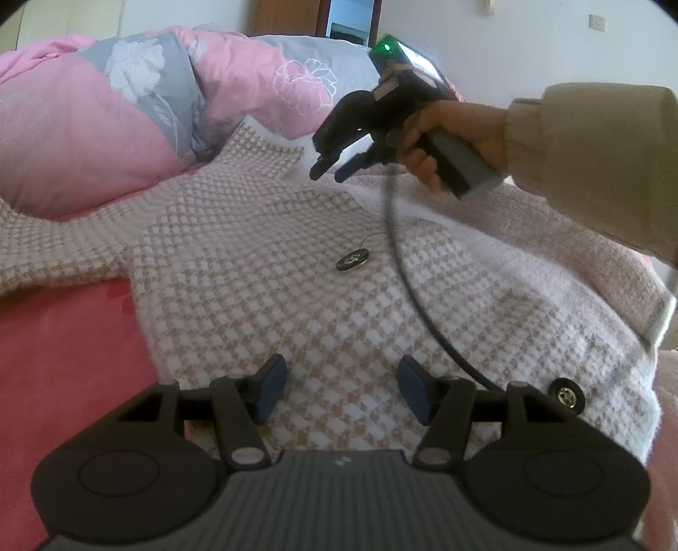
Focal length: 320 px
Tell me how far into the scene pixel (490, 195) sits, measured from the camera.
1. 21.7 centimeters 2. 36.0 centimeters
2
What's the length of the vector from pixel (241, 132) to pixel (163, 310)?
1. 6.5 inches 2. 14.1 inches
2
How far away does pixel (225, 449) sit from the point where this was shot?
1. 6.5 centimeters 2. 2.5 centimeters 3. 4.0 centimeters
1
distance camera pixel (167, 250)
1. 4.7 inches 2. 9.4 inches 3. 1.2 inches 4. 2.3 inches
2
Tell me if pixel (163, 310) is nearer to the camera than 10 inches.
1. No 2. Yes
2
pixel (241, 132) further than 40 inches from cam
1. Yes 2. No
2
